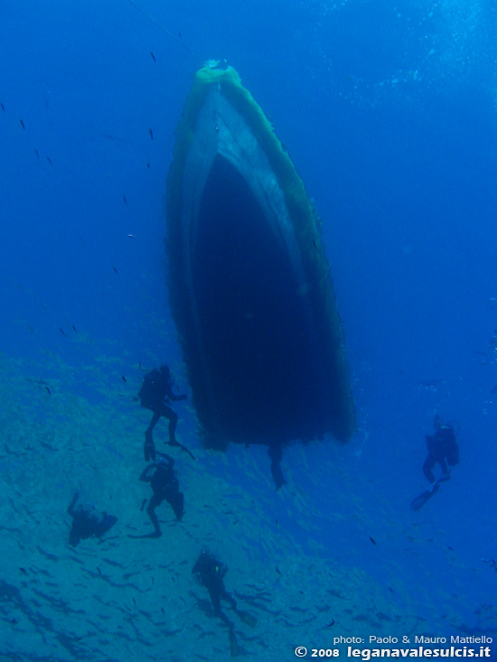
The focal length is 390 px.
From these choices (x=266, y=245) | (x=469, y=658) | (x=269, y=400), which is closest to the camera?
(x=266, y=245)

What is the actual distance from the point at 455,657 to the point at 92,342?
59.9ft

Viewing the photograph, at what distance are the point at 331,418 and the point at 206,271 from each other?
347 cm

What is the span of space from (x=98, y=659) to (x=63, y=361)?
9.87 meters

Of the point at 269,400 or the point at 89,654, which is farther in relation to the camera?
the point at 89,654

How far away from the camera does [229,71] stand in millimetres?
5316

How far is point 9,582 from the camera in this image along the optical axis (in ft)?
38.5

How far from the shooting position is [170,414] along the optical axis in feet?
26.2

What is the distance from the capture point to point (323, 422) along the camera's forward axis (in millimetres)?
7172

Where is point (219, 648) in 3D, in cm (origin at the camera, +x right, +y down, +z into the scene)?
(-92, 990, 1223)

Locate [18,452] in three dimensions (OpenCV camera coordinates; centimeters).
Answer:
(-617, 325, 1052)

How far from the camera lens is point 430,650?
14.6 meters

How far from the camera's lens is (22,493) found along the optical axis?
35.8 ft

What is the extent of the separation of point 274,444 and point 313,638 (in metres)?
9.44

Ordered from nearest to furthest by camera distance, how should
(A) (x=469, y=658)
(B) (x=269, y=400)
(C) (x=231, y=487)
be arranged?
(B) (x=269, y=400), (C) (x=231, y=487), (A) (x=469, y=658)

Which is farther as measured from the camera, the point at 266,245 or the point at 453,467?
the point at 453,467

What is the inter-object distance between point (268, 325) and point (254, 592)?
9.77 meters

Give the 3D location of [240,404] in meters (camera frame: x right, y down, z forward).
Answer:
(-0.14, 1.31, 7.02)

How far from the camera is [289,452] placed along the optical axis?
10148 mm

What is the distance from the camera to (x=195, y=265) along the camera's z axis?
6.13 metres

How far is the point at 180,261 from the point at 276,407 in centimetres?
304

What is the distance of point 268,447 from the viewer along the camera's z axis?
7711 millimetres

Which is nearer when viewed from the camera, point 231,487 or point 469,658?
point 231,487
